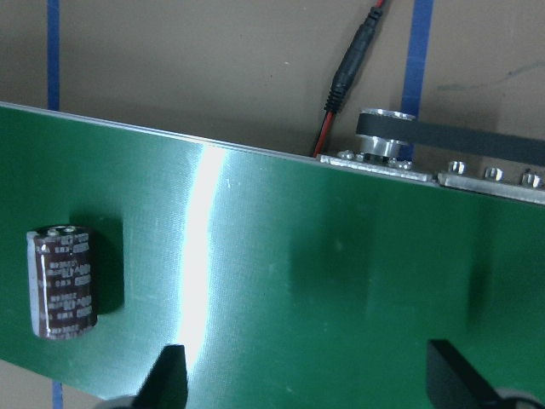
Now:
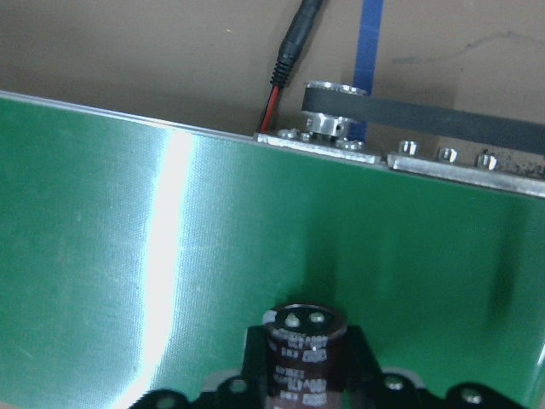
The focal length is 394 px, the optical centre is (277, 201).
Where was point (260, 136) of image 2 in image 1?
[322, 157]
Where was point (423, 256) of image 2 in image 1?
[472, 265]
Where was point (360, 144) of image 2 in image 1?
[410, 164]
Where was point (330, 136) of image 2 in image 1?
[382, 157]
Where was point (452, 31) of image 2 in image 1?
[494, 60]
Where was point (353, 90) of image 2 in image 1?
[404, 116]
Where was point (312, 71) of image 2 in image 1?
[363, 97]
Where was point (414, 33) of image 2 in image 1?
[458, 63]
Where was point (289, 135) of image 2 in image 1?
[348, 156]
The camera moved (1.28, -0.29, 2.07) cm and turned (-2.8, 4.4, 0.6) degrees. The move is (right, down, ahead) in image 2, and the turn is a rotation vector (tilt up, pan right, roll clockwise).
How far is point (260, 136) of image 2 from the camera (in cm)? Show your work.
In image 1: (322, 157)
Lens distortion: small
With the camera's turn undone = (322, 157) rotated by (2.8, -4.4, -0.6) degrees = (291, 137)
Shift in x = 291 - 260 = 31 px
Pixels from centre = 291 - 277 = 14 px
Depth = (focal length * move right - pixels from centre * move ahead) / shift = (394 * 1.28 - 14 * 2.07) / 31 = (504.32 - 28.98) / 31 = 475.34 / 31 = 15.3 cm
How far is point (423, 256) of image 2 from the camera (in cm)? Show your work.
In image 1: (472, 265)
Lens distortion: small
With the camera's turn undone = (472, 265) rotated by (2.8, -4.4, -0.6) degrees = (435, 242)
Shift in y = 242 - 256 = -14 px
Pixels from centre = 242 - 201 = 41 px
Depth = (focal length * move down - pixels from centre * move ahead) / shift = (394 * (-0.29) - 41 * 2.07) / (-14) = (-114.26 - 84.87) / (-14) = -199.13 / (-14) = 14.2 cm
